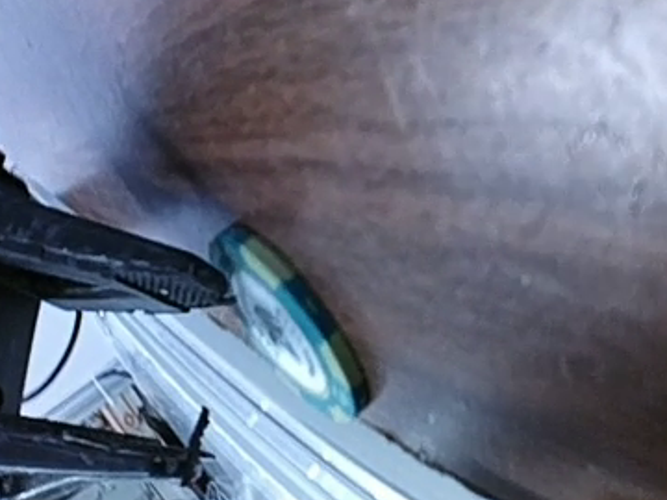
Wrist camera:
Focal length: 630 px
[request] Roughly how far is the surface at (654, 384) from the surface at (39, 406) in the actual scene (centimetres)?
[reply] around 82.6 cm
[request] Roughly how far is the surface at (343, 415) from the surface at (362, 275) in the actual scene (centimetres)?
[reply] around 4.0 cm
[request] Roughly how far is the surface at (295, 421) from the surface at (482, 428) in the actual scene (centimetres)?
[reply] around 8.4 cm
[request] Compare the depth of the surface at (310, 334) and the surface at (295, 421). Which is farther?
[reply] the surface at (295, 421)
[request] How far off is the surface at (362, 275) from whoever took this picture (centimetres)?
[reply] around 7.6 cm
